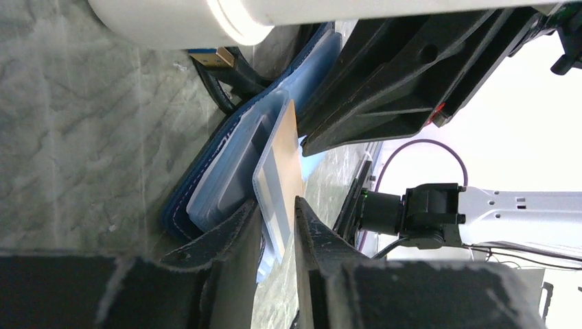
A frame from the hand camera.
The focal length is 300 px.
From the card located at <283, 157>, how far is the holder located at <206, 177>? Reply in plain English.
Measured point to point, the card located at <283, 157> and the holder located at <206, 177> are 43 millimeters apart.
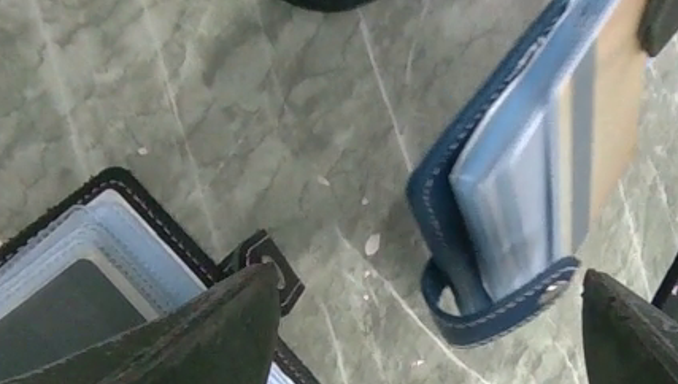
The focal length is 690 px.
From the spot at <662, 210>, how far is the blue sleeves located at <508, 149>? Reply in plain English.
Measured point to point, the spot at <662, 210> and the blue sleeves located at <508, 149> are 246 millimeters apart.
